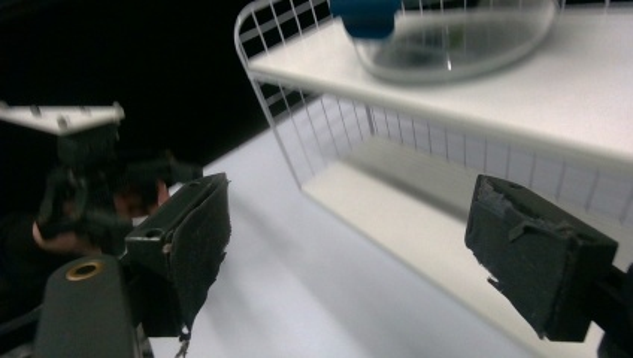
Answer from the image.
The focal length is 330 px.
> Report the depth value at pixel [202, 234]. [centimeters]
7.9
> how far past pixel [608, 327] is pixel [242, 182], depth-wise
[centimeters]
48.4
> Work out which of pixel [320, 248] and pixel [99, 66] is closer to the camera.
pixel [320, 248]
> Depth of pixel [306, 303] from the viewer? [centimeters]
33.7
